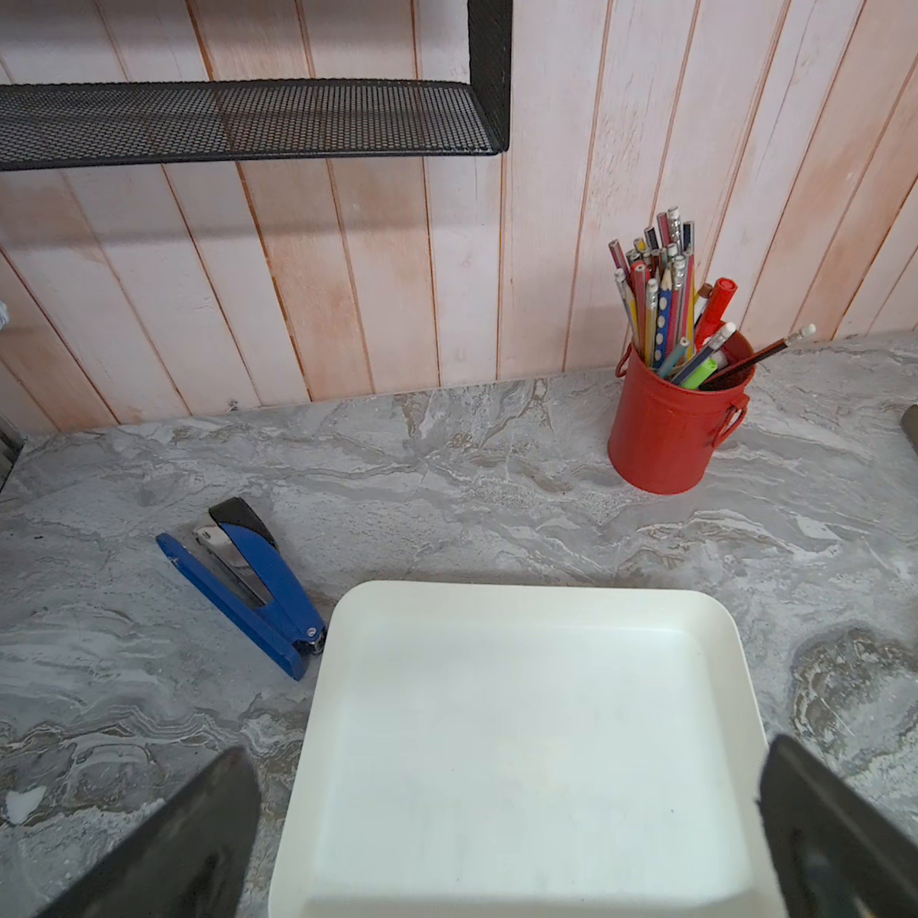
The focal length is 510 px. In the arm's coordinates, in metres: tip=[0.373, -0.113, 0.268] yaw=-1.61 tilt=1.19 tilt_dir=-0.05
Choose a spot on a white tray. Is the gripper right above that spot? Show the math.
White tray: at (527, 592)
Spot straight below the gripper: (498, 886)
Offset right in the image ≈ 0.018 m
Offset up in the image ≈ 0.151 m
Image right, in the arm's axes = (cos(yaw), sin(yaw)) = (cos(-1.61), sin(-1.61)) = (-0.039, -0.999)
Image up, in the arm's axes = (-sin(yaw), cos(yaw)) = (0.999, -0.039)
Move = offset right × image right + offset up × image up = 0.018 × (-0.039, -0.999) + 0.151 × (0.999, -0.039) = (0.150, -0.024) m
Goal = tip + move = (0.373, -0.113) + (0.150, -0.024) = (0.523, -0.137) m
Distance to move = √(0.150² + (-0.024)²) = 0.152 m
Lined up (within 0.02 m)? 0.152 ≥ 0.02, so no
